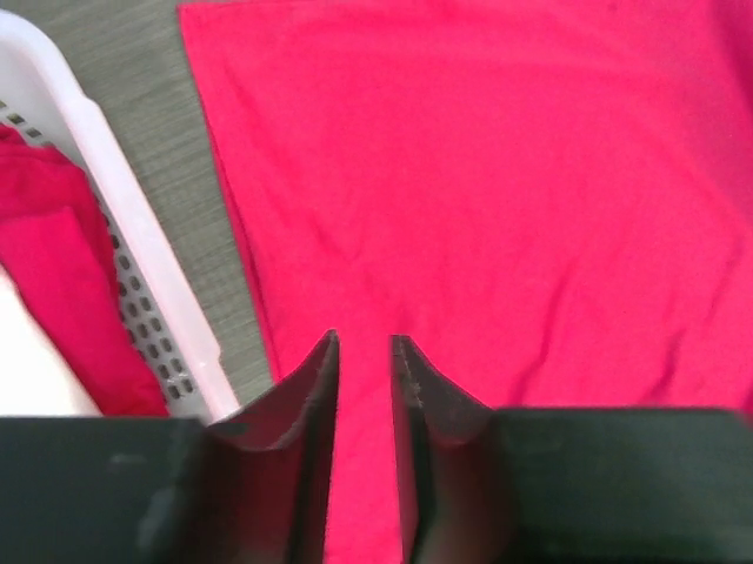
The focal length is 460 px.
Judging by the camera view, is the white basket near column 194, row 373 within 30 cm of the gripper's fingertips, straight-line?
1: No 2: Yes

2

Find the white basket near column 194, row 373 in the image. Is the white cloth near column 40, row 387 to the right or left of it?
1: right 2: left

2

